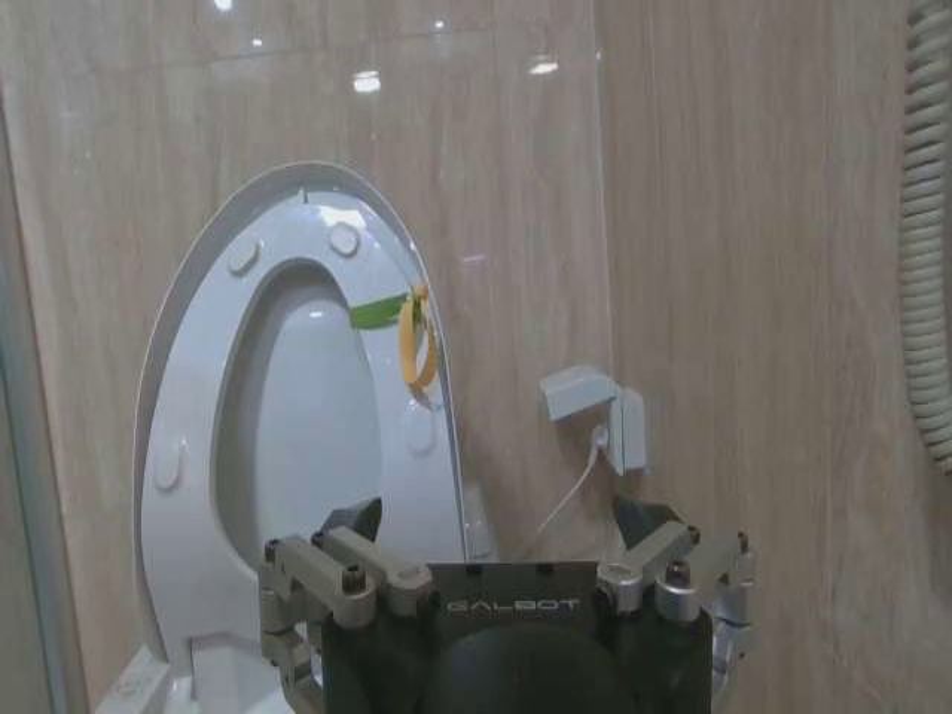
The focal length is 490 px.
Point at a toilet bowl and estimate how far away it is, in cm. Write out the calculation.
Position in the image: (278, 415)
Edge pixels: (137, 428), (459, 469)
Apparent size = √((459 - 137)² + (469 - 428)²) = 325 px
Real size ≈ 38.0 cm
Distance = focal length · real size / apparent size = 490 · 38.0 / 325 = 57.3 cm
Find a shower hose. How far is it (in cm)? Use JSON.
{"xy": [924, 219], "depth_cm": 28.3}
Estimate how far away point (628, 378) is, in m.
0.837
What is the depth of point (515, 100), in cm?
88.8
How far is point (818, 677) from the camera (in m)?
0.432
